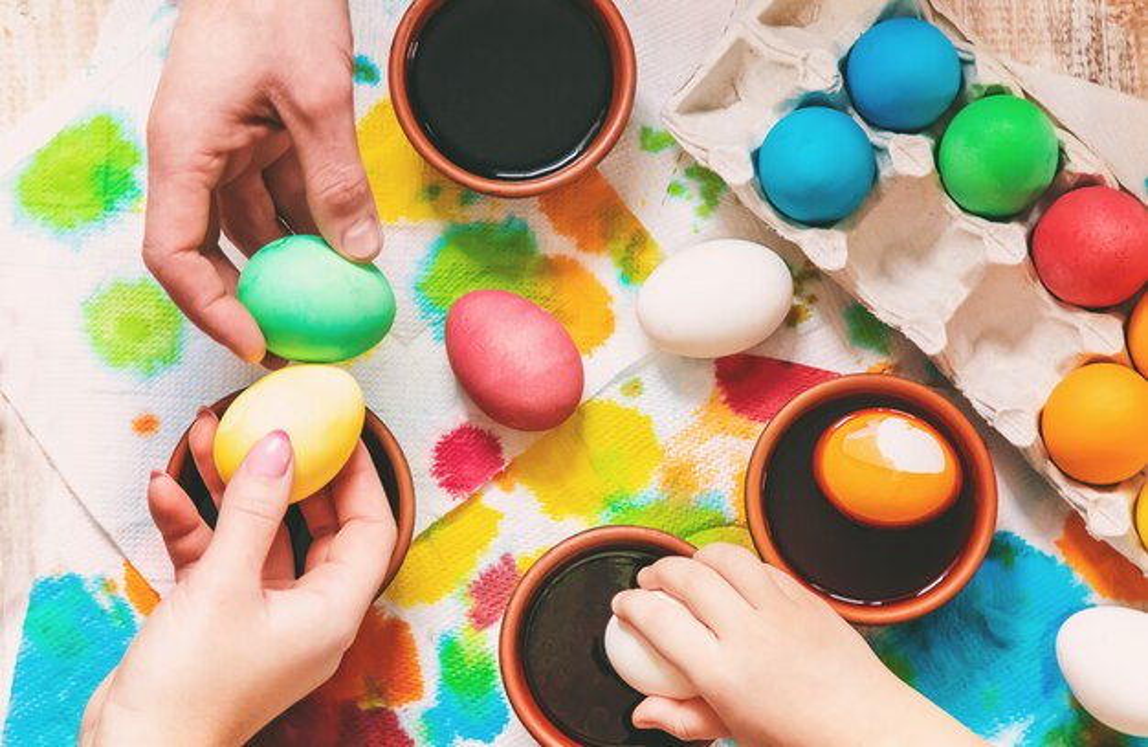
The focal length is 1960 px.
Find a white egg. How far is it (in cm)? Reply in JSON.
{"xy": [716, 298], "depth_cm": 72.7}
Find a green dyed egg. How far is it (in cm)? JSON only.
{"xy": [316, 301], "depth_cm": 68.0}
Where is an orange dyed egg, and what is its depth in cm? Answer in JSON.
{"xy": [886, 468], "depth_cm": 70.3}
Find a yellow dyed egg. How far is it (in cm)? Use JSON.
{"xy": [298, 415], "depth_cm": 67.3}
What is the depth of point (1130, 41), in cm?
77.5
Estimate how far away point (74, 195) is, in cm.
77.2
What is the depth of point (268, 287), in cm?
68.2
